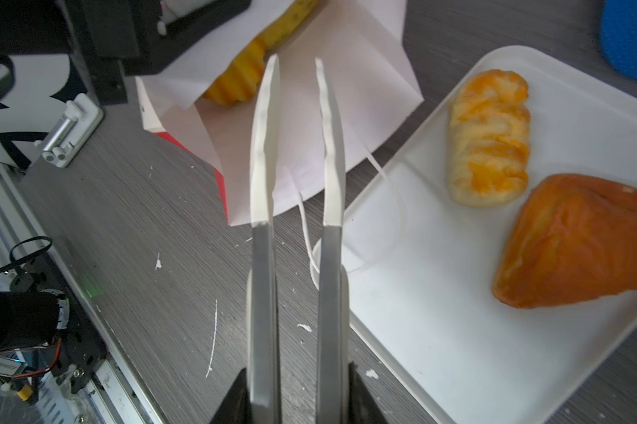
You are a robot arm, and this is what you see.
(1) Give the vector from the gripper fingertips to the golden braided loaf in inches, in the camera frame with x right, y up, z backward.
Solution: (6.3, 4.8, -5.0)
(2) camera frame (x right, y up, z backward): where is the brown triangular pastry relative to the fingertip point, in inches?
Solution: (8.3, 1.7, -3.7)
